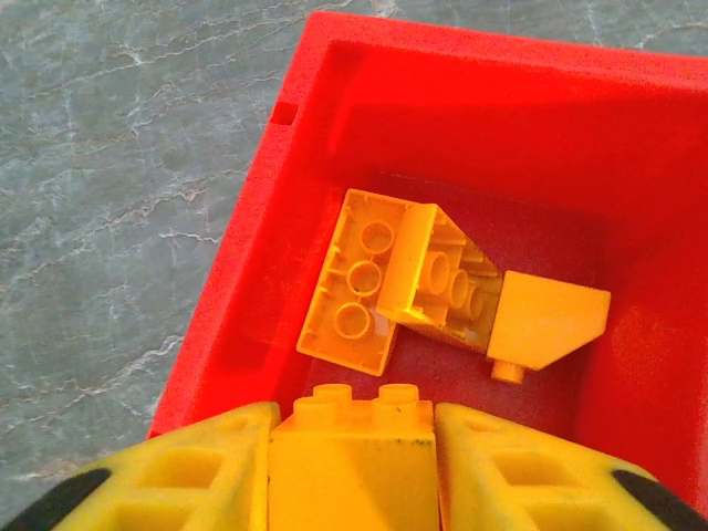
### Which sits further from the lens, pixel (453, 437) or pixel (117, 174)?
Pixel (117, 174).

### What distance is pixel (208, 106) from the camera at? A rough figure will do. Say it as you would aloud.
Nine inches.

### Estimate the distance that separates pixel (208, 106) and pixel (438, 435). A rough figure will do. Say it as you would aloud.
Eight inches.

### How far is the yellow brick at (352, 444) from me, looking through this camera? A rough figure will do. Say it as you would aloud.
Three inches.

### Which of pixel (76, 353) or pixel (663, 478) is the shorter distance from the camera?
Pixel (663, 478).

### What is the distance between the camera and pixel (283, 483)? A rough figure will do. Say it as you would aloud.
Three inches.

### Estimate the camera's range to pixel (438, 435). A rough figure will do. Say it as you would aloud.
Three inches.

